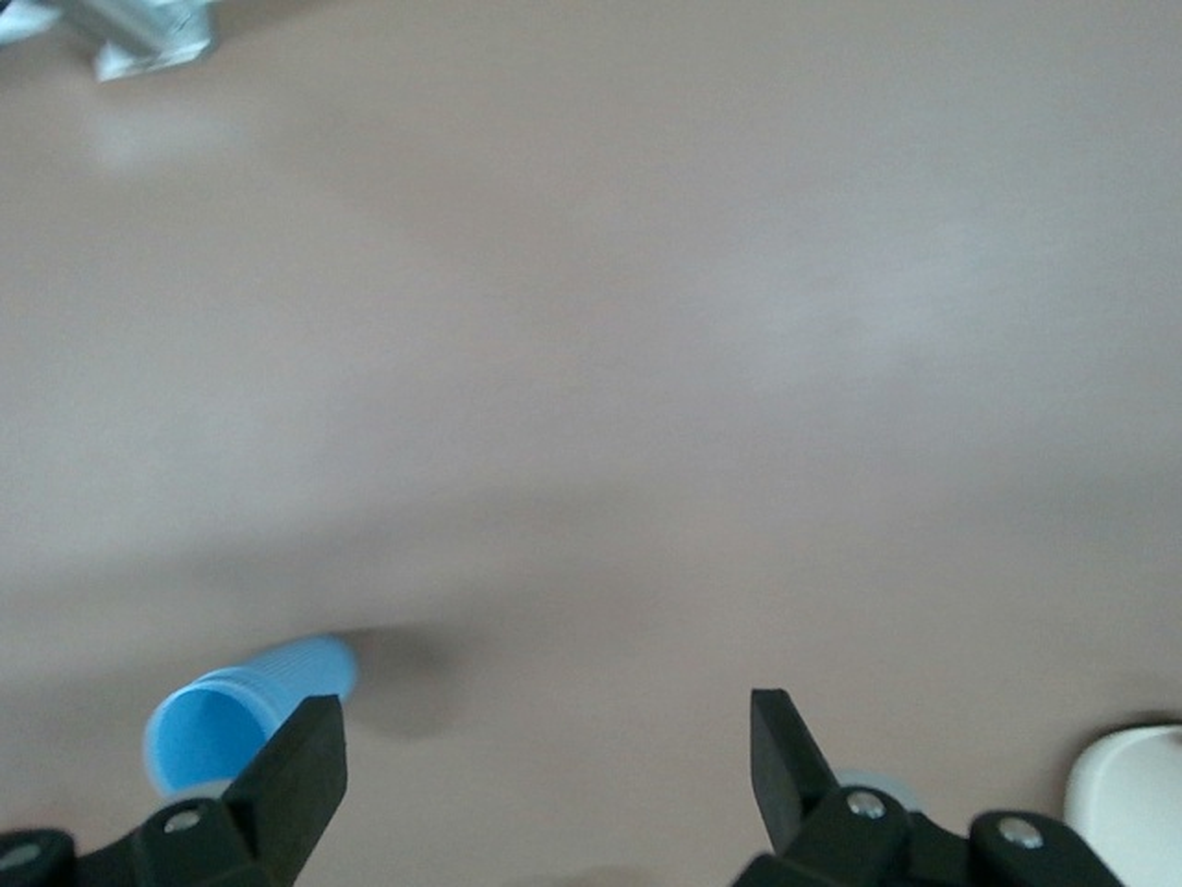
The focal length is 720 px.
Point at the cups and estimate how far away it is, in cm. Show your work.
Location: (229, 712)
Edge pixels: (148, 773), (343, 642)
Size in pixels = sqrt((343 - 148)**2 + (773 - 642)**2) = 235 px
Actual size ~ 14.5 cm
Depth = focal length * actual size / size in pixels = 720 * 14.5 / 235 = 44.4 cm
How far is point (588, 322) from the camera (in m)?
0.499
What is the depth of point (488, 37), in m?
0.493
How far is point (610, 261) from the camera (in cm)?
49.4
